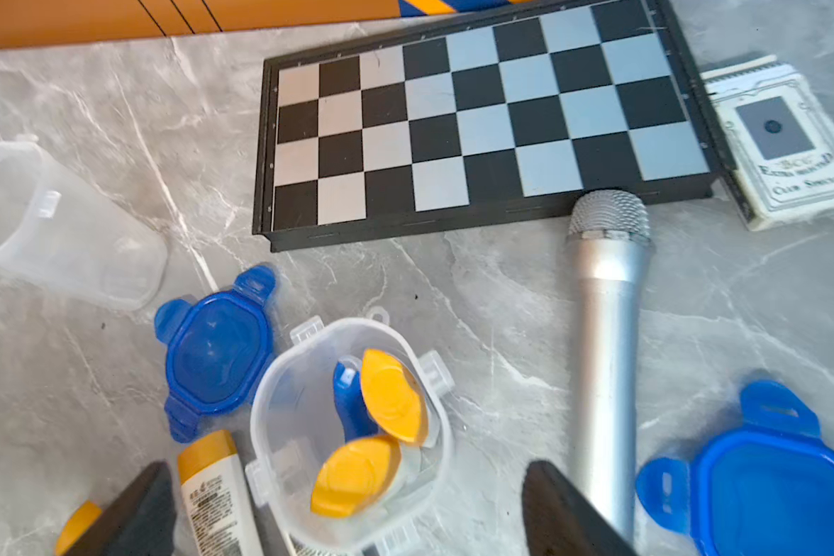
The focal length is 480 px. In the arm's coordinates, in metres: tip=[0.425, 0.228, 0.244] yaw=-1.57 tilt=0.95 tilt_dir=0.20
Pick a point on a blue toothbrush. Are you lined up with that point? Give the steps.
Blue toothbrush: at (349, 400)
Spot straight below the gripper: (424, 477)
Gap right in the image ≈ -0.033 m
Gap up in the image ≈ 0.029 m
Image right, in the arm's axes = (cos(yaw), sin(yaw)) = (cos(-1.57), sin(-1.57)) = (0.001, -1.000)
Image up, in the arm's axes = (-sin(yaw), cos(yaw)) = (1.000, 0.001)
Move = gap right · image right + gap up · image up = -0.033 · (0.001, -1.000) + 0.029 · (1.000, 0.001) = (0.029, 0.033) m
New position = tip + move = (0.425, 0.228) + (0.029, 0.033) = (0.454, 0.261) m
Distance to move = √(0.029² + 0.033²) = 0.044 m
Lined up (within 0.02 m)? 0.044 ≥ 0.02, so no
